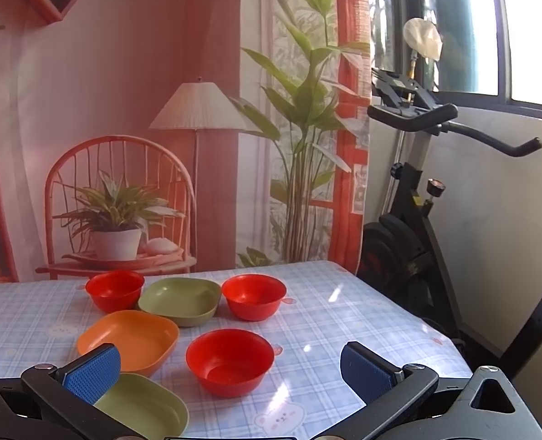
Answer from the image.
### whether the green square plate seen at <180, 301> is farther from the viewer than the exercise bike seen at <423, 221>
no

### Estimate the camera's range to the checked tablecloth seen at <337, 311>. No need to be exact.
63 cm

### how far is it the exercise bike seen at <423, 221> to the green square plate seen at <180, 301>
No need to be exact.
70 cm

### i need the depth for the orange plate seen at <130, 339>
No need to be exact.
49 cm

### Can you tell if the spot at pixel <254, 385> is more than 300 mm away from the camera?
yes

